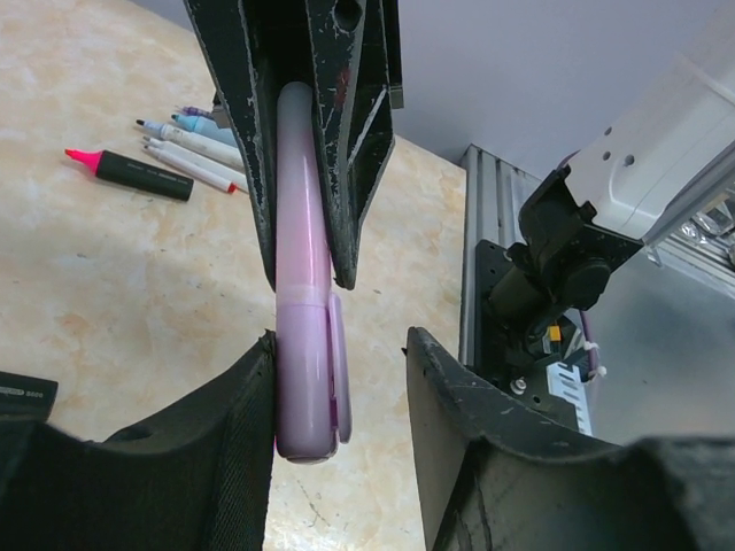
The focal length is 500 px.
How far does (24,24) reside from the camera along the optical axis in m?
0.47

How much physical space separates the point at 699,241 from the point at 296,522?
84.9cm

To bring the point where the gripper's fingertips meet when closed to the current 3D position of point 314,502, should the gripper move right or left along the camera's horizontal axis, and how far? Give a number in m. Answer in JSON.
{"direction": "left", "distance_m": 0.027}

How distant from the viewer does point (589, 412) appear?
1.506ft

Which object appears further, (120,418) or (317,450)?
(120,418)

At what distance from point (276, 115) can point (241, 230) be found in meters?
0.27

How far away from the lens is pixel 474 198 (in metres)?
0.62

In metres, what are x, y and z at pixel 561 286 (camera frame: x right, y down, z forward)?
(0.151, 0.009, 0.395)

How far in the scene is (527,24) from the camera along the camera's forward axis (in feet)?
1.98

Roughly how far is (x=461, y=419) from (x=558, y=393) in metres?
0.41

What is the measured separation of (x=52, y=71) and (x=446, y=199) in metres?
0.43

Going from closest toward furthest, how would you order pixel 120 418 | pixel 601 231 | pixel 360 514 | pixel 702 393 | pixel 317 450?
pixel 317 450
pixel 120 418
pixel 360 514
pixel 601 231
pixel 702 393

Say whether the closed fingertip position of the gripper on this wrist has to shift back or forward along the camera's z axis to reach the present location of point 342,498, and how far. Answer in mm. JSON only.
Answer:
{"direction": "forward", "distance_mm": 163}

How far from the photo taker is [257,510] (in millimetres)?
96

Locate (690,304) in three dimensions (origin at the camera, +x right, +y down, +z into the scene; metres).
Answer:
(0.440, 0.040, 0.690)

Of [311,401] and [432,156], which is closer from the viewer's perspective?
[311,401]

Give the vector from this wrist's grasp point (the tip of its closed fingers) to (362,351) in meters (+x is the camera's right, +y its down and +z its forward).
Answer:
(0.002, 0.041, 0.245)

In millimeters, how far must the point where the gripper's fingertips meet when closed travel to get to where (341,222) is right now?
36

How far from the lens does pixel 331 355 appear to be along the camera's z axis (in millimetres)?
135

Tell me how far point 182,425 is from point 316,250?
0.07 m

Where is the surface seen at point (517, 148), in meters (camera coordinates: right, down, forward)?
(0.211, -0.180, 0.711)

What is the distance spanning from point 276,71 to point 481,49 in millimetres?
539

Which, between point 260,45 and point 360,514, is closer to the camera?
point 260,45

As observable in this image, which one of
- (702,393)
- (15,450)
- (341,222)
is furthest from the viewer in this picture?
(702,393)

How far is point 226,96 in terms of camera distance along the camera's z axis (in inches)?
5.87

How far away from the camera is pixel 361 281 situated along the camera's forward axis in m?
0.44

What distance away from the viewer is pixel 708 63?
0.31 meters
